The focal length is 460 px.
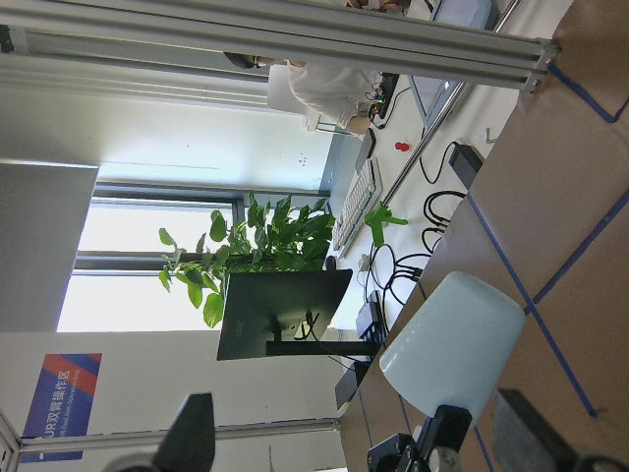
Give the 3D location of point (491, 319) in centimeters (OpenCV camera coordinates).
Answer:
(11.1, 5.2, 28.9)

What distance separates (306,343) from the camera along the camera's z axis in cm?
130.4

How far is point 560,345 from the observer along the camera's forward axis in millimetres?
585

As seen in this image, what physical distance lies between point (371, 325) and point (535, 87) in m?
0.880

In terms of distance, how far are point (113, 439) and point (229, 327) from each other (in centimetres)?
54.4

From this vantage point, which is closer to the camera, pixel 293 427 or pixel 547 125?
pixel 547 125

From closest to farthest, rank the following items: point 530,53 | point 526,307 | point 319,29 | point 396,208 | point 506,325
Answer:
point 506,325, point 319,29, point 530,53, point 526,307, point 396,208

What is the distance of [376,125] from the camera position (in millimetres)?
1416

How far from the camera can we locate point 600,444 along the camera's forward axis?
0.523m

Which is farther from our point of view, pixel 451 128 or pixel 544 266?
pixel 451 128

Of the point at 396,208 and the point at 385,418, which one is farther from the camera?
the point at 396,208

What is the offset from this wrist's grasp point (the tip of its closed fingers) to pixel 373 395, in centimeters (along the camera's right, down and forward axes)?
(13.7, 35.7, 102.6)

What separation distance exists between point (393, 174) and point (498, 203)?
1.913ft

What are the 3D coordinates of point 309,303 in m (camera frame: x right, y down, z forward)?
(-0.020, 0.184, 1.248)

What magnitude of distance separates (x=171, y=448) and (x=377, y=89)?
1.366 m

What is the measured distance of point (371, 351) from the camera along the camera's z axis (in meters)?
1.316

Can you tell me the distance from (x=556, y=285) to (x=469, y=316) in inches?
14.62

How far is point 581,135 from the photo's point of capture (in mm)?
561

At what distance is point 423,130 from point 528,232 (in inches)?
21.22

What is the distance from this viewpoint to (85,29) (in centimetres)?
48.0

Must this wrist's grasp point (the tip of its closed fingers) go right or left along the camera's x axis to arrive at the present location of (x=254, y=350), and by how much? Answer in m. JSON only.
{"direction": "left", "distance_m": 0.202}

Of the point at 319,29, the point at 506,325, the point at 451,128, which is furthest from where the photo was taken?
the point at 451,128

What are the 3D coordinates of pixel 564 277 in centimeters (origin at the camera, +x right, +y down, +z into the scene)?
(31.7, 5.3, 58.3)

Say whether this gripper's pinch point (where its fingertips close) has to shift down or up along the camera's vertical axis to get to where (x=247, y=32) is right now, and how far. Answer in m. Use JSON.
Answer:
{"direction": "up", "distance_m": 0.287}

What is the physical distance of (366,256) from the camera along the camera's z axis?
1.457m

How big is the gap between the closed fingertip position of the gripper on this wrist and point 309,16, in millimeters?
469

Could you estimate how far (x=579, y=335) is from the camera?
1.824 feet
